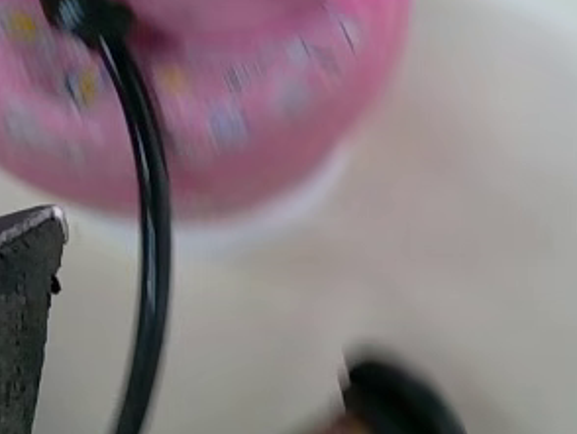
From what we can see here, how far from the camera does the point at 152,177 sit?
19.4 cm

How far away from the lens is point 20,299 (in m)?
0.085

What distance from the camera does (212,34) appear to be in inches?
8.15

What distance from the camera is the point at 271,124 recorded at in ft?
0.657

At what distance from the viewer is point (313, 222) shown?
0.901ft

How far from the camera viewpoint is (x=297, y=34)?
0.199 metres

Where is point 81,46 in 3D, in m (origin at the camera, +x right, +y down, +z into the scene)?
(-0.057, -0.046, 0.206)

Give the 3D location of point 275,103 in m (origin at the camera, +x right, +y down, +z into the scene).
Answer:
(-0.004, -0.029, 0.198)

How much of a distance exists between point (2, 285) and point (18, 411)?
13 mm

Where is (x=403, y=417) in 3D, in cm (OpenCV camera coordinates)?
(2.8, 4.9, 19.5)

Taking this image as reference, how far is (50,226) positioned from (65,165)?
12.0cm

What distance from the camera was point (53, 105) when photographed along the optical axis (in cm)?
20.7

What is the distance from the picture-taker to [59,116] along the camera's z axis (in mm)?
207

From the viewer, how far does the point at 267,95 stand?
0.198 meters

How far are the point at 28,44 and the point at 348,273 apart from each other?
0.406 ft
